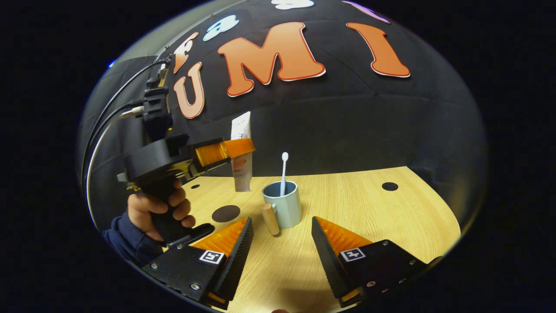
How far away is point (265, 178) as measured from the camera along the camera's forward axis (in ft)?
1.697

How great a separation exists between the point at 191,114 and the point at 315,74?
0.595 meters

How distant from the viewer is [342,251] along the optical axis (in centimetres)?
7.2

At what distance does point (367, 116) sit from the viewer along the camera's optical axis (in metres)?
0.332

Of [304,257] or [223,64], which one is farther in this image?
[223,64]

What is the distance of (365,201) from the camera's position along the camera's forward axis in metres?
0.261

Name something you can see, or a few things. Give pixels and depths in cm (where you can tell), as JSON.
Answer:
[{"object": "cup", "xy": [284, 209], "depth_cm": 23.5}, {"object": "toothbrush", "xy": [283, 173]}, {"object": "toothpaste", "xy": [243, 175]}, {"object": "dark round coaster", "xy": [226, 212], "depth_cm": 31.6}, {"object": "desktop", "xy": [369, 209], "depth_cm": 23.3}]

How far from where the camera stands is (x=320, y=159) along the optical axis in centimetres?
45.3

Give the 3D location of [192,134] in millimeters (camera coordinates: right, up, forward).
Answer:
(-458, 154, 618)

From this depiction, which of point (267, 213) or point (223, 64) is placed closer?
point (267, 213)

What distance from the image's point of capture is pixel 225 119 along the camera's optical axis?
0.502m

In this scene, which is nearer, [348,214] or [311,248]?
[311,248]

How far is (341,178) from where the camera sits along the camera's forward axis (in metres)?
0.409

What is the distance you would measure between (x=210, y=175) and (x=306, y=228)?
0.650m

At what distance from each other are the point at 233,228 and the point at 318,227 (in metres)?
0.086

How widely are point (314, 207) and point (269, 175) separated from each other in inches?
11.35

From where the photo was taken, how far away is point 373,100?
0.982ft

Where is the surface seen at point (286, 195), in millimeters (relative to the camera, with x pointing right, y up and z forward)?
(12, -70, 232)
